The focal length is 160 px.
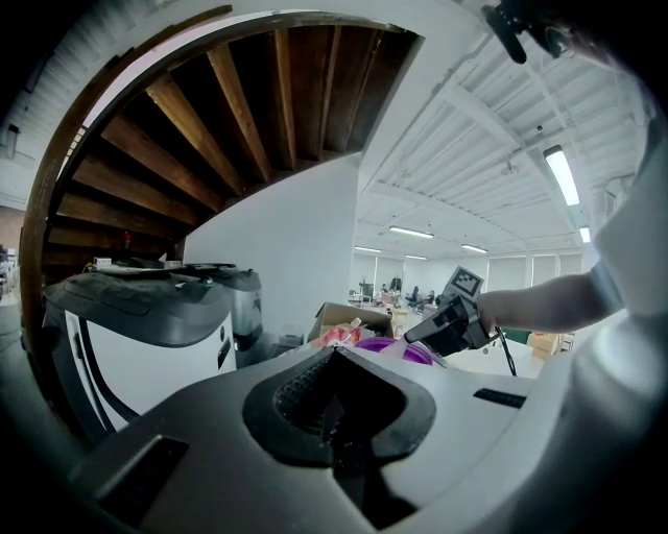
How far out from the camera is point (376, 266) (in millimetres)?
4914

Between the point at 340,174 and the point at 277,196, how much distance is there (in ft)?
2.274

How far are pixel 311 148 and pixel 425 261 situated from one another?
16.561 feet

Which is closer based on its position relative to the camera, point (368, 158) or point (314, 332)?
point (314, 332)

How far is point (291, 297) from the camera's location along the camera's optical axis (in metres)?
1.453

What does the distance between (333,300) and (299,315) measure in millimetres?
366

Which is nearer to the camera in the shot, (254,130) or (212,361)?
(212,361)

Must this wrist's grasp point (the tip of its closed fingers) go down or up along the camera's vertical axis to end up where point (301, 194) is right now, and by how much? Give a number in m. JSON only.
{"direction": "up", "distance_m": 0.782}

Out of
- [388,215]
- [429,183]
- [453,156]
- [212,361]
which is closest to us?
[212,361]

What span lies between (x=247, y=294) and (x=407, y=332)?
980mm

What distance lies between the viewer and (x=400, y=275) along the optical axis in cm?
501.2

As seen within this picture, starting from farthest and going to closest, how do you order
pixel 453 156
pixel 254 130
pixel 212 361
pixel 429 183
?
pixel 429 183, pixel 453 156, pixel 254 130, pixel 212 361

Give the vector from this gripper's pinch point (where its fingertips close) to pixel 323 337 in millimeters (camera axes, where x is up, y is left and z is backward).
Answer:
(-136, 35, -309)

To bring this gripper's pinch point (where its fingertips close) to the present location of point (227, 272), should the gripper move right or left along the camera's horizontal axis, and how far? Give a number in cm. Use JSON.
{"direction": "left", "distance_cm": 67.1}

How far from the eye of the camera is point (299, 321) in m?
1.477

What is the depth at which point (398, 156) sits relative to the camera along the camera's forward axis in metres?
1.584

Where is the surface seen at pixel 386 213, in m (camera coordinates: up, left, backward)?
(1.208, -1.159, -3.175)

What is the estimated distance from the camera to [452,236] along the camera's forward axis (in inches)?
145.94

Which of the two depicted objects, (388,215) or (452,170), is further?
(388,215)

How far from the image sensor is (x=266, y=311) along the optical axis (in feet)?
4.614

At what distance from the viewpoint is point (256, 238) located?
1.369 m

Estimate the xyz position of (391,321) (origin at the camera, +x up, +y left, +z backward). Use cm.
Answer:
(-40.9, -46.2, -115.4)

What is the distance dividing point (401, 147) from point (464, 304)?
63.03 inches

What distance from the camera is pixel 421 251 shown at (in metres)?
4.621

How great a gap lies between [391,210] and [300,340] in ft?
9.706

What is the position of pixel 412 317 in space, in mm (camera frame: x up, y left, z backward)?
(-1568, -2605, -4688)

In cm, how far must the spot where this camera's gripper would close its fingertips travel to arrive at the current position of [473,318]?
26.6
